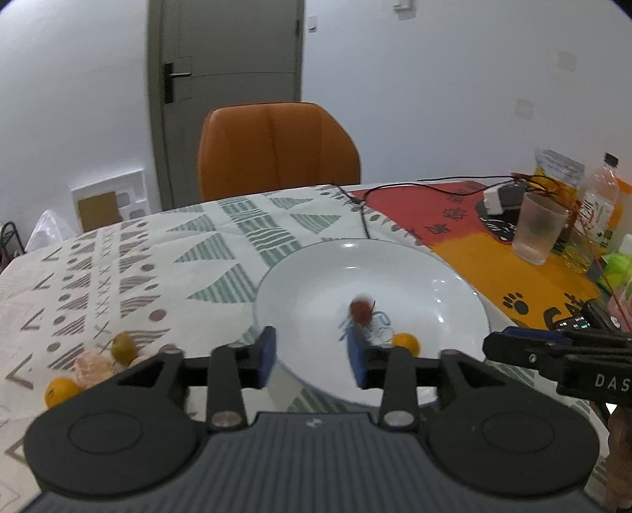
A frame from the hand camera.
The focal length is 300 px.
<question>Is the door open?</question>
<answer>No, it's closed.</answer>
<question>Is the orange chair at pixel column 277, row 150 more than 100 centimetres from where the picture was taken? Reply YES or NO.</question>
<answer>NO</answer>
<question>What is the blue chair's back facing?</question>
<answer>The chair is orange-brown, not blue, and its back faces the grey door.</answer>
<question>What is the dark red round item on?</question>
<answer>The white plate.</answer>
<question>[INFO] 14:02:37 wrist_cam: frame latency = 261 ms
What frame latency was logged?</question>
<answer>The logged frame latency was 261 ms.</answer>
<question>How far is the point at pixel column 93, row 365 from me, looking through this camera? In centimeters, please. Roughly is fine.</question>
<answer>19 centimetres</answer>
<question>What distance separates the green fruit at pixel column 123, row 347 from the dark red fruit at pixel column 362, row 310? In centimeters, please. Roughly is fine.</question>
<answer>22 centimetres</answer>
<question>What is the Euclidean distance between the orange chair at pixel column 277, row 150 and the point at pixel column 93, row 365? In centimeters, please. Roughly is fine.</question>
<answer>73 centimetres</answer>
